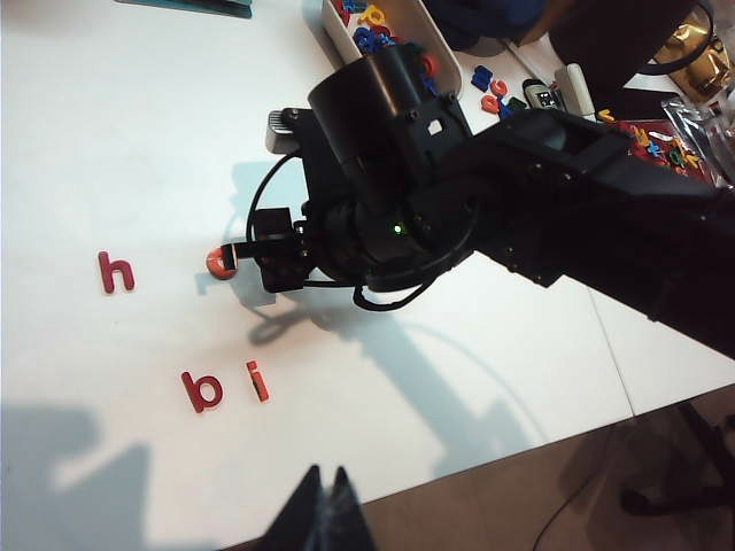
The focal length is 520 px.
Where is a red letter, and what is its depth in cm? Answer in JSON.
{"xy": [200, 402], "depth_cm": 38.9}
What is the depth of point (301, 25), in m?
0.566
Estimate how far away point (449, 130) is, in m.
0.266
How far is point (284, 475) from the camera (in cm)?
39.8
